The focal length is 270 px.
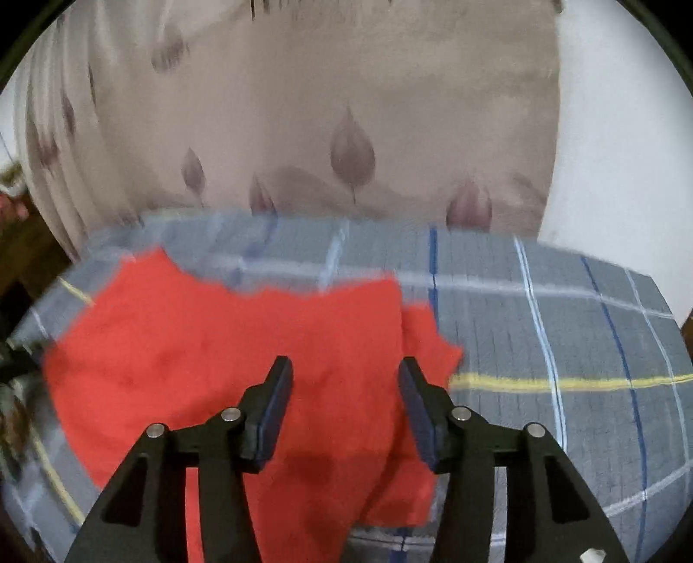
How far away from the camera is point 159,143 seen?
318mm

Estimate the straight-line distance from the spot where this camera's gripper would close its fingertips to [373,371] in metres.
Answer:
0.016

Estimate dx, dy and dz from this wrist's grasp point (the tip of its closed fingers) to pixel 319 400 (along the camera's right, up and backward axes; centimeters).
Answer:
(-1.5, -1.9, -0.3)

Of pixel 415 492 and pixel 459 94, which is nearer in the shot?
pixel 415 492

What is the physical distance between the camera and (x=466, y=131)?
0.706 feet

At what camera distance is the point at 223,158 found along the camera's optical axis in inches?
12.78

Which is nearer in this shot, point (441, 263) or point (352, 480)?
point (352, 480)

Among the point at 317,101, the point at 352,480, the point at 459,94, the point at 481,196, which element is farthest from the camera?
the point at 481,196

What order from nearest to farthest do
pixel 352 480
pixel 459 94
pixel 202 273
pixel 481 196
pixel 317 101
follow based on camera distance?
pixel 352 480
pixel 459 94
pixel 317 101
pixel 481 196
pixel 202 273

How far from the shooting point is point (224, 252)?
0.318m

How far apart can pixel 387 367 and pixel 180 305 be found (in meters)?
0.186

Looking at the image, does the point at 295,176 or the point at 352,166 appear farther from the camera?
the point at 295,176

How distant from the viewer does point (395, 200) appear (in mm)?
295

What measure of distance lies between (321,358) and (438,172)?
0.230m

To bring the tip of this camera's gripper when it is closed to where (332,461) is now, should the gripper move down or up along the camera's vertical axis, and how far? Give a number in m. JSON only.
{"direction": "down", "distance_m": 0.042}

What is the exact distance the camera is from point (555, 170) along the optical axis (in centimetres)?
20.4

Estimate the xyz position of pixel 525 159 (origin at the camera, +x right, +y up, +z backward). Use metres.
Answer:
(0.194, 0.145, -0.212)

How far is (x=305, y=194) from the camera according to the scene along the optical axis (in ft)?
1.072

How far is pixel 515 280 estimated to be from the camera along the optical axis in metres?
0.230

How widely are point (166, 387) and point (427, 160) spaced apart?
0.315 metres

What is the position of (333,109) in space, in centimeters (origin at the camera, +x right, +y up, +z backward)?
(-1.3, 19.2, -22.9)

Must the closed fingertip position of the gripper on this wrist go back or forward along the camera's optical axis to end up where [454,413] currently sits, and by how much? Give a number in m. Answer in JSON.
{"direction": "back", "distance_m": 0.056}

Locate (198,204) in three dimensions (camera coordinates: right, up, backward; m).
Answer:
(-0.261, 0.159, -0.403)

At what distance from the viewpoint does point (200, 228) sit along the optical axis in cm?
36.8

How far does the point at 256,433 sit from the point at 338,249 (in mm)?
241

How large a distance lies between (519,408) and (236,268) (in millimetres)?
305

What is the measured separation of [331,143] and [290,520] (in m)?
0.323
